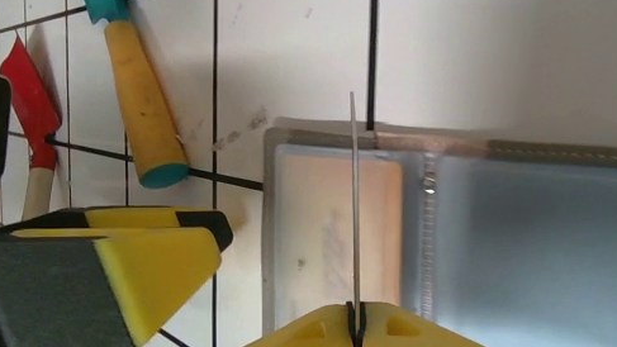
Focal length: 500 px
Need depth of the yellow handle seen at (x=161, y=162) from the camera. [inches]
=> Around 9.9 inches.
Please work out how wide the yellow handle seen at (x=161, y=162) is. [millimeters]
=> Around 23 millimeters.
